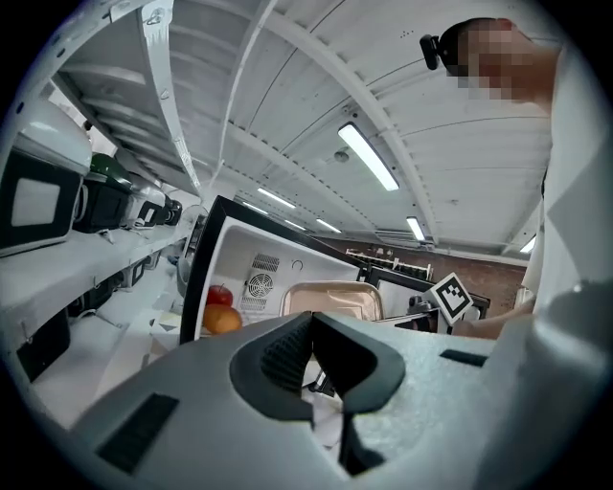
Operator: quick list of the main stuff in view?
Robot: gripper jaws, fruit, tan tray, black-and-white marker, shelves, person, ceiling lights
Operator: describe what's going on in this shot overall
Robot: A wide fisheye view past a dark two-jawed gripper, looking at an open white-lined compartment with fruit and a tan tray in it. Shelves of appliance-like items run along the left, and a person with a head-mounted device stands on the right. The ceiling is white and ribbed with strip lights.
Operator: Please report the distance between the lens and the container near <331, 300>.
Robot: 0.20 metres
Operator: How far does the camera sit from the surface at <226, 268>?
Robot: 0.37 metres
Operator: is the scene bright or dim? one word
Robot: Bright
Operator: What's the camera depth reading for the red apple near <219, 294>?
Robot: 0.31 metres
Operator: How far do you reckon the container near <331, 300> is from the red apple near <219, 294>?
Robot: 0.28 metres
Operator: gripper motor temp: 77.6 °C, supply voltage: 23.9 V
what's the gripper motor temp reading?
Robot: 77.6 °C
